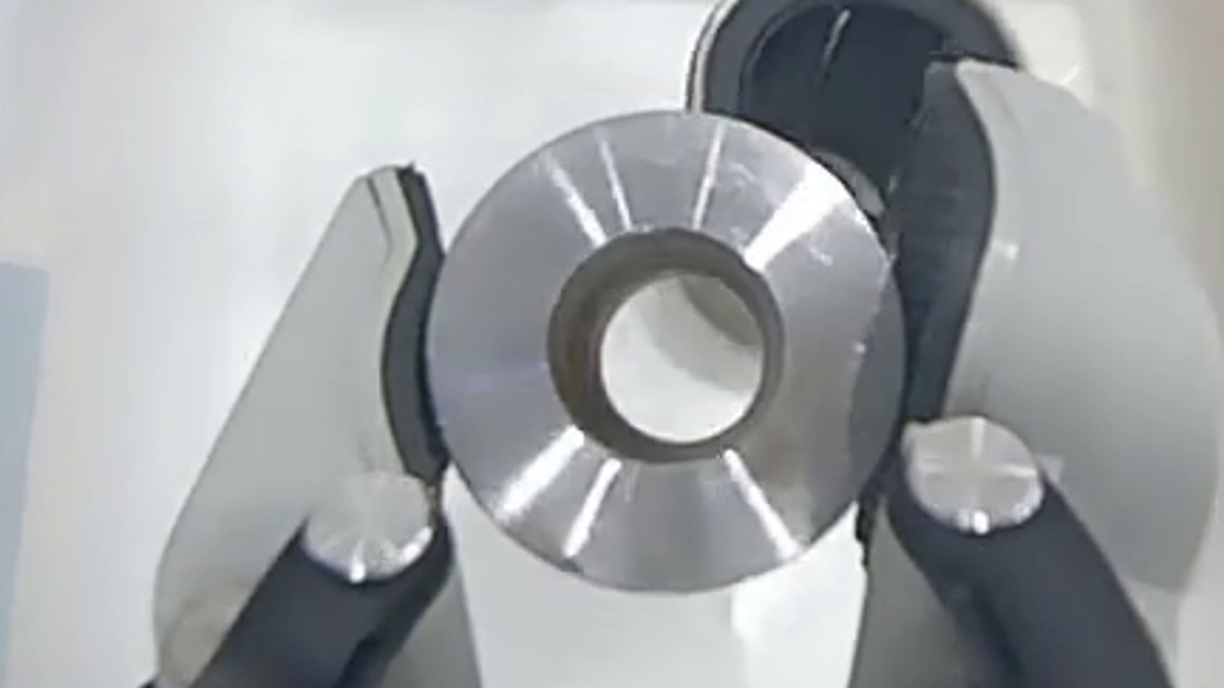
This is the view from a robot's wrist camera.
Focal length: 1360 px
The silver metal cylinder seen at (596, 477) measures 1.5 inches across.
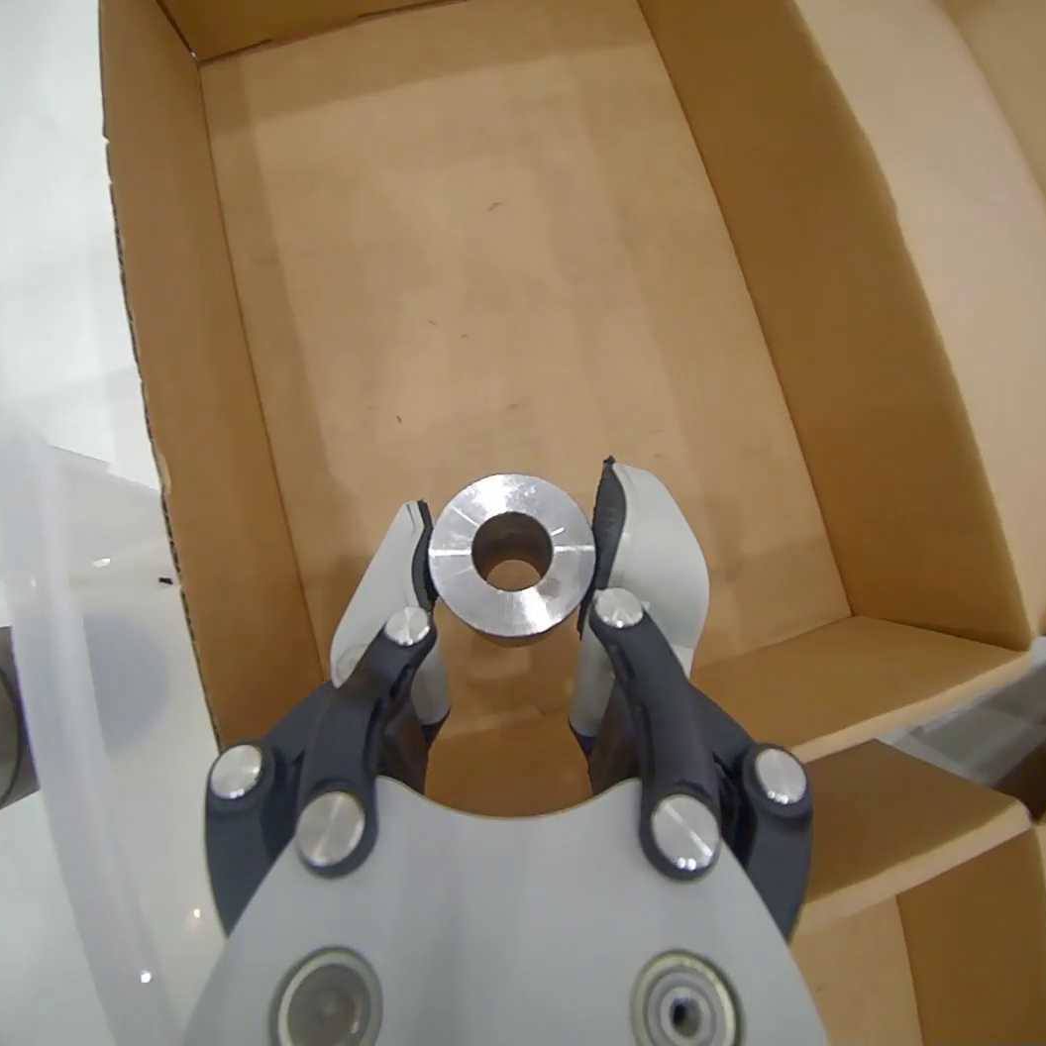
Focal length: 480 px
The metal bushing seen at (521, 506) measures 1.5 inches across.
